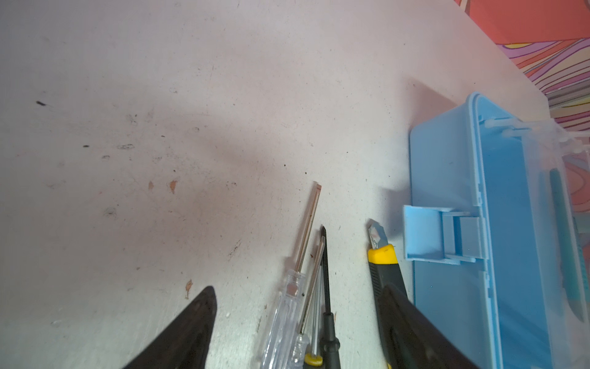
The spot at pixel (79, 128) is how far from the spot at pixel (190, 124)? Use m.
My estimate is 0.060 meters.
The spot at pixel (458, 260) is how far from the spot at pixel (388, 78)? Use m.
My estimate is 0.203 meters.
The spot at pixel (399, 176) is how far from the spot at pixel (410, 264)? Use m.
My estimate is 0.093 meters.
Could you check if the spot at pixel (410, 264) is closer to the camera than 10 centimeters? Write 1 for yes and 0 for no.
0
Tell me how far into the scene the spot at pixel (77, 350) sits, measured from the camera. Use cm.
I'd estimate 10.9 centimeters.
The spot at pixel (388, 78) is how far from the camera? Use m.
0.259 meters.
